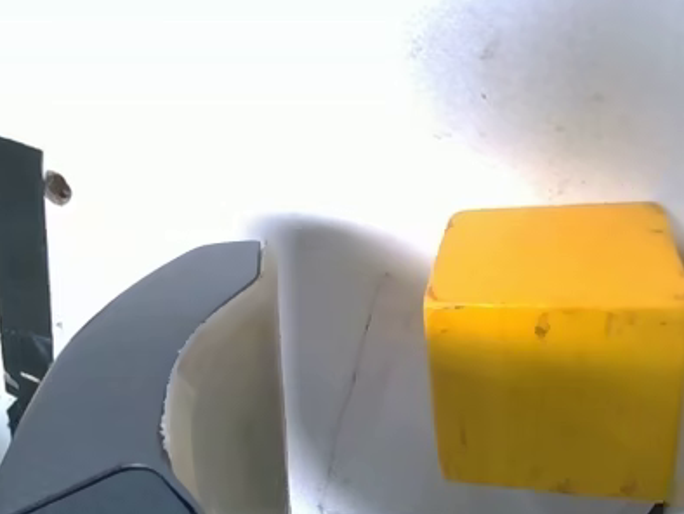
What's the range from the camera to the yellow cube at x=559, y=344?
Looks like 109 mm.

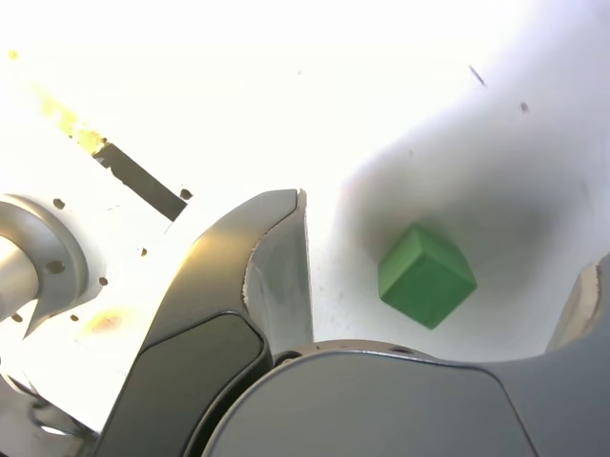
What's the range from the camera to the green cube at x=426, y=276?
Looks like 207 mm.

